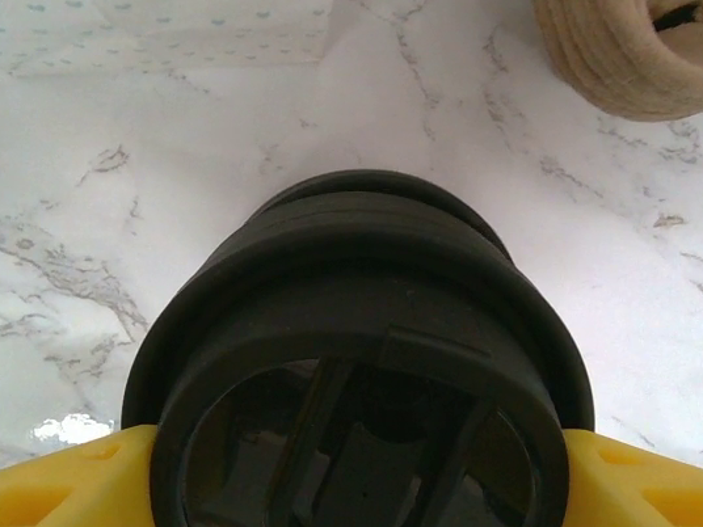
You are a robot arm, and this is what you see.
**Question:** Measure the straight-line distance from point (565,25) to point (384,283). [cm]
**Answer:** 10.6

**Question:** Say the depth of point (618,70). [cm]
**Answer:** 14.0

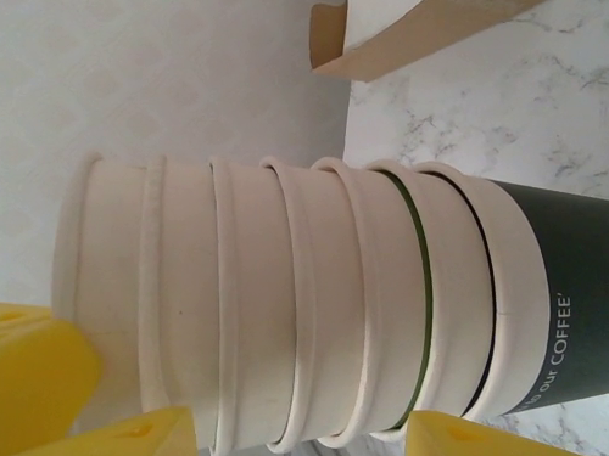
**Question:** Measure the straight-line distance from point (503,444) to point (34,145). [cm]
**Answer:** 47.5

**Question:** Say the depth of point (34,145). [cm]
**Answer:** 44.0

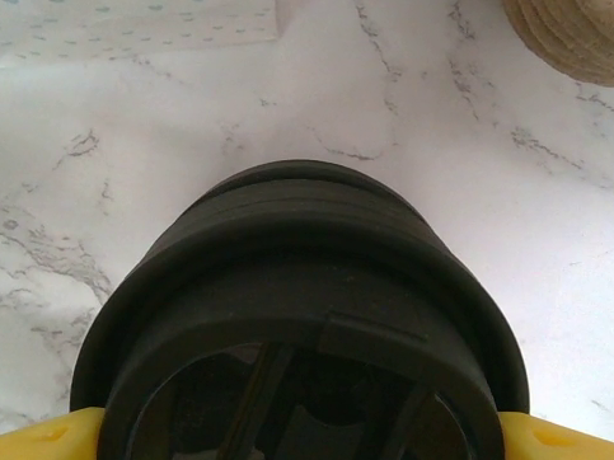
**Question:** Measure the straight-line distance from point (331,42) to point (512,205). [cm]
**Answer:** 9.4

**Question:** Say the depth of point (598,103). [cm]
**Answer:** 19.2

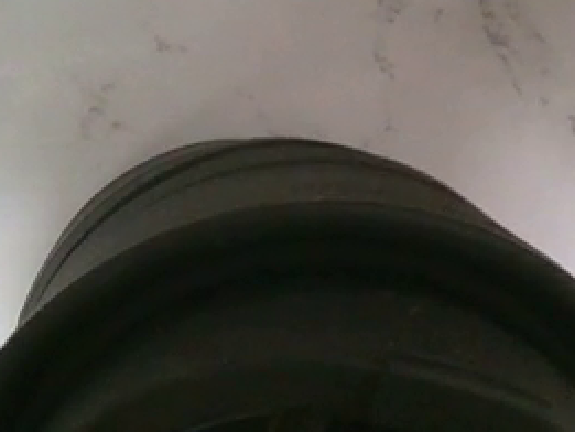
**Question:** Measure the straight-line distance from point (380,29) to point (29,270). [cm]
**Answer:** 9.1

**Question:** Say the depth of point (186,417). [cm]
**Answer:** 7.4

